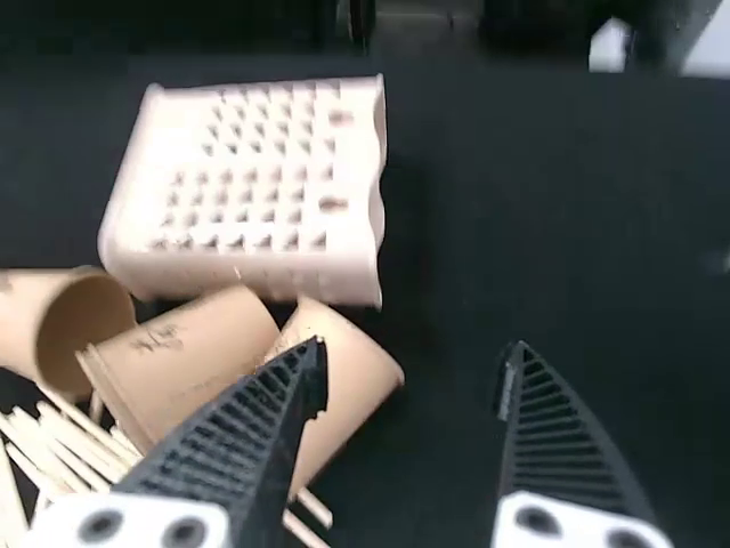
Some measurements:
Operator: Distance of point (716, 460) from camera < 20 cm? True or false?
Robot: False.
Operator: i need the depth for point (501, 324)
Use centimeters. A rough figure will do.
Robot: ~32 cm.
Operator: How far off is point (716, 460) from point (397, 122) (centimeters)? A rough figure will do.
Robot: ~29 cm.
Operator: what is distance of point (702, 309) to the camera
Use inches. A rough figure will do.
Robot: ~12 in.
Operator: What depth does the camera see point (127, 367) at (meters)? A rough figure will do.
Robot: ~0.26 m.
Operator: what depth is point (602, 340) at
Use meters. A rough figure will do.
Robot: ~0.31 m.
